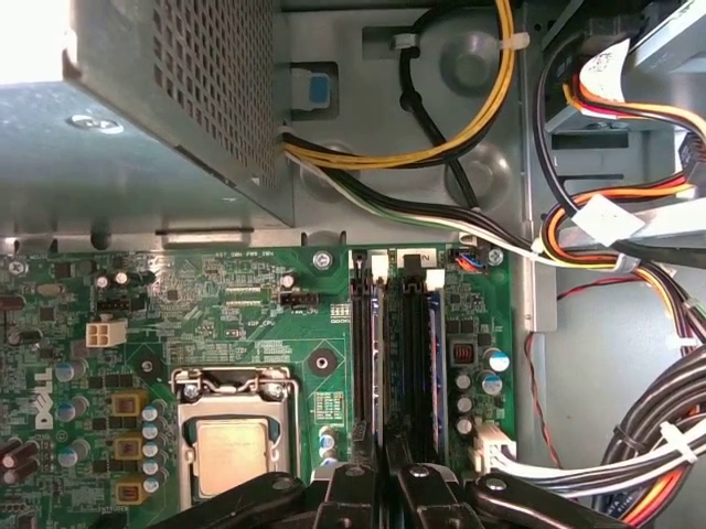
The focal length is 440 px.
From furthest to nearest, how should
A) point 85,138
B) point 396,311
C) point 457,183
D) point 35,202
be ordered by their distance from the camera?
point 457,183, point 396,311, point 35,202, point 85,138

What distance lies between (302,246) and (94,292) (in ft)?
0.304

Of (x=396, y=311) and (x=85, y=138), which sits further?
(x=396, y=311)

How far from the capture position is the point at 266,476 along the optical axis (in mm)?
101

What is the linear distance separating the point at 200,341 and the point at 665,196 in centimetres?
17.4

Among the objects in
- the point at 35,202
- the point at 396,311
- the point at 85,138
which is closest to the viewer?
the point at 85,138

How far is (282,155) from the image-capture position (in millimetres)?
172

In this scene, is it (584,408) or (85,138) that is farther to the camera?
(584,408)

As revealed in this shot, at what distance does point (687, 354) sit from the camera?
0.445ft

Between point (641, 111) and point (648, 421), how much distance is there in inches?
3.69

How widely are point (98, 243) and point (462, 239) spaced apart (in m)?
0.161

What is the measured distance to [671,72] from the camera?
0.424 ft

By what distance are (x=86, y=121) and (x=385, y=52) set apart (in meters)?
0.168

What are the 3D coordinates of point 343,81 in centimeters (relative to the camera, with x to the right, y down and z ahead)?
(-0.4, -8.6, 19.7)

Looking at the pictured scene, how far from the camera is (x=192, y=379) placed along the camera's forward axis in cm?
18.3

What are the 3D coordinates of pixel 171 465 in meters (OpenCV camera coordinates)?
(-0.076, 0.082, 0.182)

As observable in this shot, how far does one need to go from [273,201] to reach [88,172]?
0.070 meters

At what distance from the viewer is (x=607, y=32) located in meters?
0.123

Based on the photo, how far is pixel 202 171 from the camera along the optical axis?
86mm

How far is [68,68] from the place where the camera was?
1.77 inches

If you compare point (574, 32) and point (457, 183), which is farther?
point (457, 183)

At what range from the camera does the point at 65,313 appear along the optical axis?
18.8 centimetres

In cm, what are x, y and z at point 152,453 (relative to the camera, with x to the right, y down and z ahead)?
(-8.2, 7.6, 17.9)
